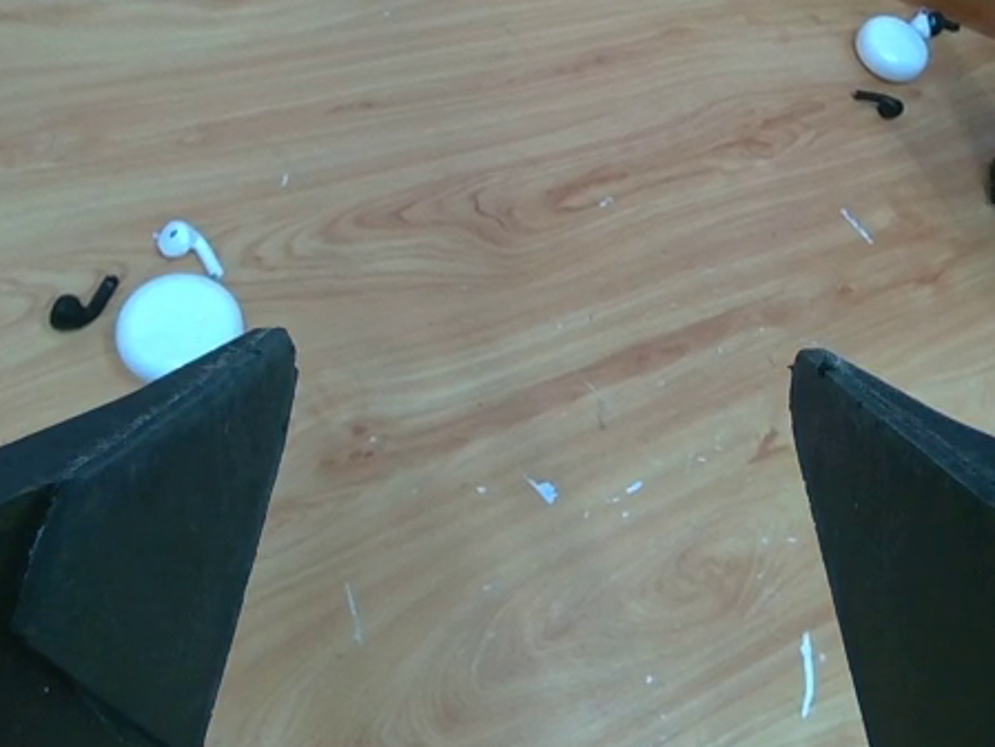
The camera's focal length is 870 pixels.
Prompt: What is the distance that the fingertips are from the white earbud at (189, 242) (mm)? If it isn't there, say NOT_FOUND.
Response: 279 mm

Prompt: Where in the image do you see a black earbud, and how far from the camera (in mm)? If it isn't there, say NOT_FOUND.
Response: (76, 309), 352 mm

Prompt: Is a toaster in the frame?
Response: No

